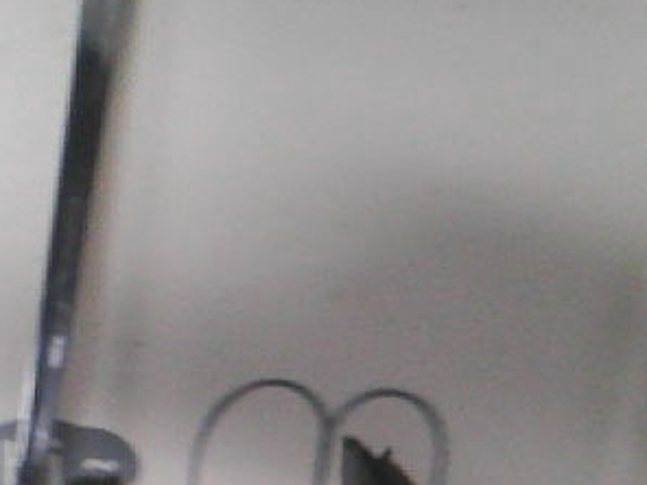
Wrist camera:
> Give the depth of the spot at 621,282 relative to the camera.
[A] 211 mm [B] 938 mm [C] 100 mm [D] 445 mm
[A] 211 mm
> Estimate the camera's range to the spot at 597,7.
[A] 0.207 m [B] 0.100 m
[A] 0.207 m
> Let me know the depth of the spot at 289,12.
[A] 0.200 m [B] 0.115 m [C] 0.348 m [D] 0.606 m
[A] 0.200 m
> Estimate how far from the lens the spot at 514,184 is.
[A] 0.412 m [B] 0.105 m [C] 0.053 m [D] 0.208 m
[D] 0.208 m
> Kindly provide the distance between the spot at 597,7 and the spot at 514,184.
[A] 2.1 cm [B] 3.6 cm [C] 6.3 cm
[B] 3.6 cm
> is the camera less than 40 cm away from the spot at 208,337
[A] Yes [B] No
[A] Yes
